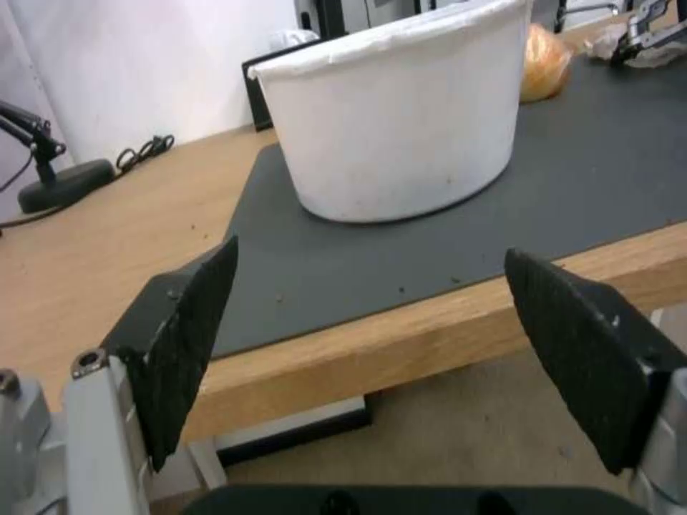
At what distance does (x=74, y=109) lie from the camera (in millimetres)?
734

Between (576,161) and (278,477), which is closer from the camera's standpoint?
(576,161)

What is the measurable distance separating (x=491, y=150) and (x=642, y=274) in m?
0.105

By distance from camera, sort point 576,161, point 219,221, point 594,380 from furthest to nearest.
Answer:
1. point 219,221
2. point 576,161
3. point 594,380

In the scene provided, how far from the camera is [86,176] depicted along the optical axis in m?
0.582

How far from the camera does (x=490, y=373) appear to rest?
120.2cm

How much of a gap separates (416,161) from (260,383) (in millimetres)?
135

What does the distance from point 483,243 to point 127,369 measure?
184 millimetres

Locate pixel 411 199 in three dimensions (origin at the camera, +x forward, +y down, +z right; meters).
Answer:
(0.230, -0.029, 0.046)

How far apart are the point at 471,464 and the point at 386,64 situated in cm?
102.1

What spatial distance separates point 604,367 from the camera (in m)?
0.082

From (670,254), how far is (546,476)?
971 mm

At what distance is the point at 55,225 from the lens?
472mm

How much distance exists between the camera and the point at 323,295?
0.676ft

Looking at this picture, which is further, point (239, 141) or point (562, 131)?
point (239, 141)

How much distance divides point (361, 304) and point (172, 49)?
72.1 cm

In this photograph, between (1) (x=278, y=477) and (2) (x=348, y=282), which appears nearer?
(2) (x=348, y=282)

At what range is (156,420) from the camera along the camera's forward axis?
0.079 meters

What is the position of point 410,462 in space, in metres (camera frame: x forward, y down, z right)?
(1.039, 0.461, 0.204)

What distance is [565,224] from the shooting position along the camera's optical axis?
196mm

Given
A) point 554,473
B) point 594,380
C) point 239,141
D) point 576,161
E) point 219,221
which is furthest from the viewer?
point 554,473

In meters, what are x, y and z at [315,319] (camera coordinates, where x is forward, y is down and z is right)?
(0.192, 0.025, -0.015)

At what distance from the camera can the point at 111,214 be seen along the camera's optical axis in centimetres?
45.3
